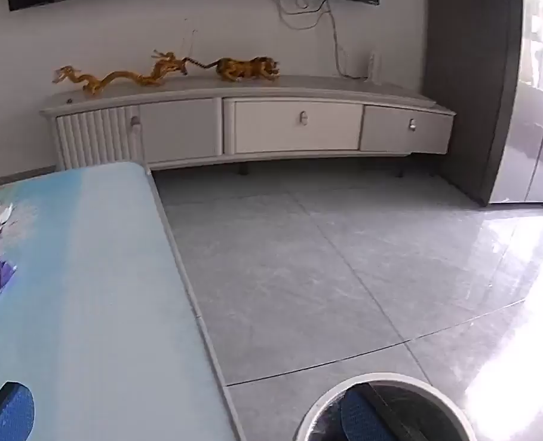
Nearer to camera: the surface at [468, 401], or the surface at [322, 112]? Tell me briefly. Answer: Pretty sure it's the surface at [468, 401].
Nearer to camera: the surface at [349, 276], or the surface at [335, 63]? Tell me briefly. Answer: Pretty sure it's the surface at [349, 276].
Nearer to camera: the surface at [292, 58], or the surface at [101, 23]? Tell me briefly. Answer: Pretty sure it's the surface at [101, 23].
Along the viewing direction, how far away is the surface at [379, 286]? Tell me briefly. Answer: The surface at [379, 286] sits about 1.15 m away.
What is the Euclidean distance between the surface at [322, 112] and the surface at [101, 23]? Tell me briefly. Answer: Roughly 0.98 m.
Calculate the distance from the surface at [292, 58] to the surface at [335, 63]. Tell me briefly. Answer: They're about 0.25 m apart.
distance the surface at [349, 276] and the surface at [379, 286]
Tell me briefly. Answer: About 0.10 m.
